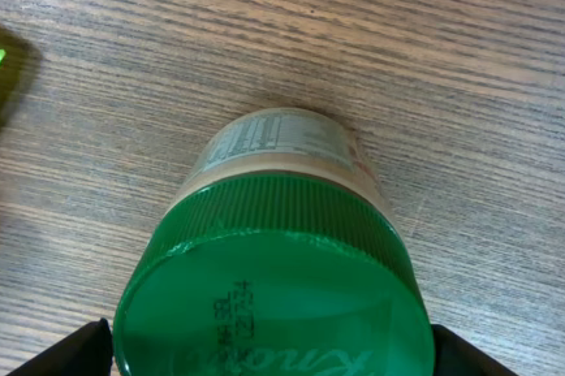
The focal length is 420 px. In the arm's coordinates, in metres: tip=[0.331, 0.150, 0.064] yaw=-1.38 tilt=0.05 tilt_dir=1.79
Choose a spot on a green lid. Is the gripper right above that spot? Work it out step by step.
Green lid: pixel (271, 320)
Going straight down, the gripper lands at: (264, 343)
Offset right in the picture ≈ 0.002 m
Offset up in the picture ≈ 0.015 m
Picture right, in the arm's axes = (cos(yaw), sin(yaw)) = (cos(-1.38), sin(-1.38)) = (0.190, -0.982)
Picture up, in the arm's axes = (-sin(yaw), cos(yaw)) = (0.982, 0.190)
Move = offset right × picture right + offset up × picture up = 0.002 × (0.190, -0.982) + 0.015 × (0.982, 0.190) = (0.015, 0.001) m
New position = tip + move = (0.331, 0.150) + (0.015, 0.001) = (0.346, 0.151) m
Length of the move = √(0.015² + 0.001²) = 0.015 m
Lined up (within 0.02 m)? 0.015 < 0.02, so yes
